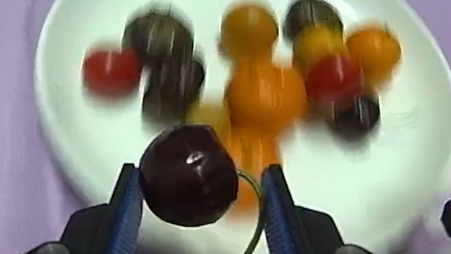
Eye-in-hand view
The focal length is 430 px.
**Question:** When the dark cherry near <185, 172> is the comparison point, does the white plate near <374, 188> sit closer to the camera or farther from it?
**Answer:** farther

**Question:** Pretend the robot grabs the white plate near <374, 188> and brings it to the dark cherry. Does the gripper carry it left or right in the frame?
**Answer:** left

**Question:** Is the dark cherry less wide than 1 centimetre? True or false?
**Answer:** false

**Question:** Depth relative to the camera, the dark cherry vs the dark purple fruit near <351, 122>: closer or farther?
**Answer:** closer

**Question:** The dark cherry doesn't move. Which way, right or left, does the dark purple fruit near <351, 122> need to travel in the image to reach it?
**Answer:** left

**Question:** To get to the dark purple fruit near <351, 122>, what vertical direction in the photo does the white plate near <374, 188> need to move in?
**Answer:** up

